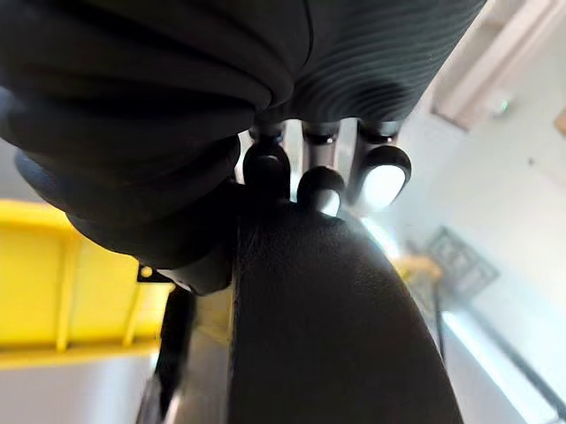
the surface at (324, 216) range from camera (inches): 3
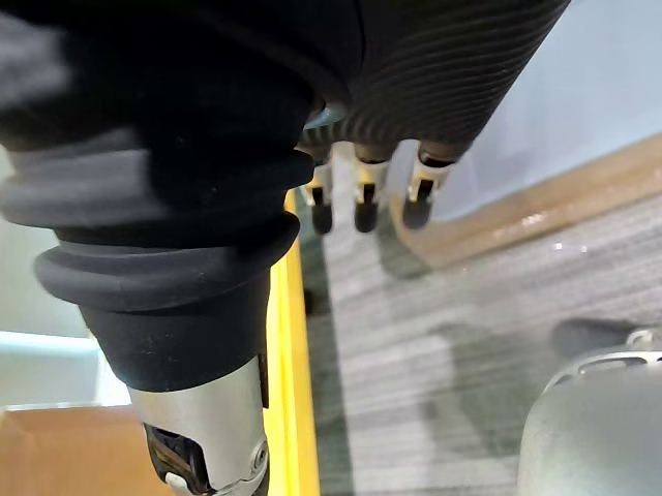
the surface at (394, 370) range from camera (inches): 24
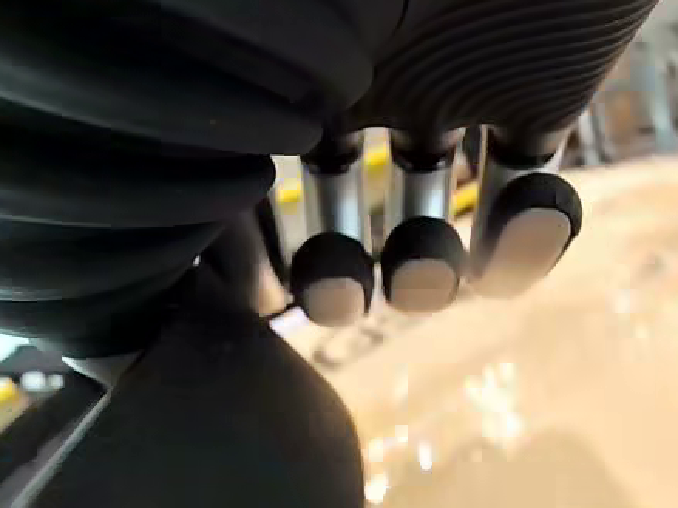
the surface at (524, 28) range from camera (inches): 3
